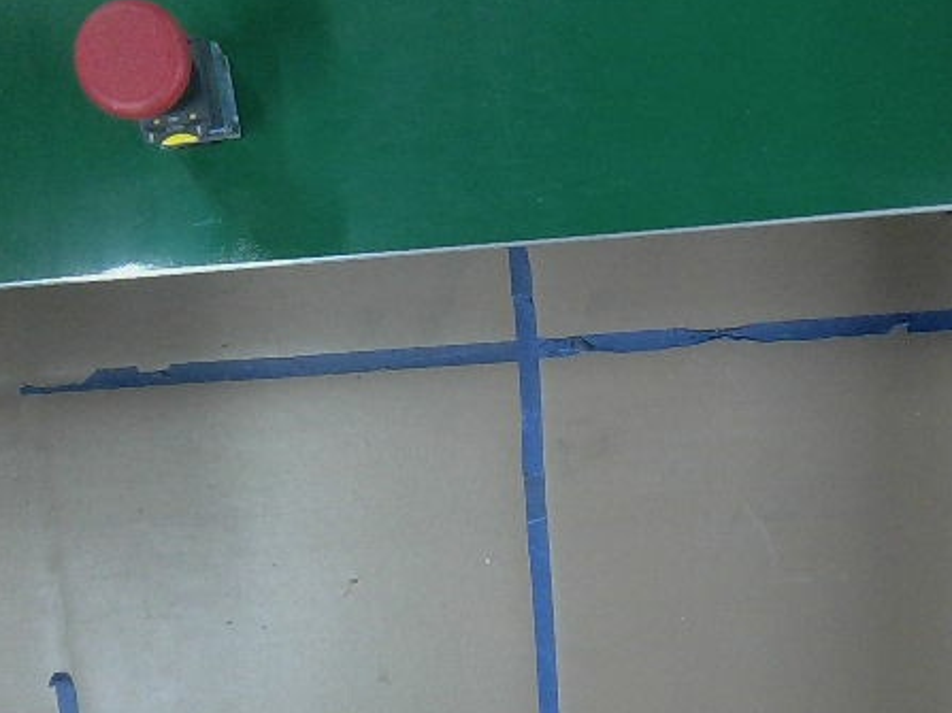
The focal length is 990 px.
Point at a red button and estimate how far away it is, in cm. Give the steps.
Location: (133, 52)
Opposite edges: (75, 58), (190, 58)
Apparent size = 190 - 75 = 115 px
Actual size ≈ 3.9 cm
Depth = focal length × actual size / apparent size = 990 × 3.9 / 115 = 33.6 cm
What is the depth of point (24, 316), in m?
0.482
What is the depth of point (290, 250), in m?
0.402
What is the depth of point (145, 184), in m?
0.401
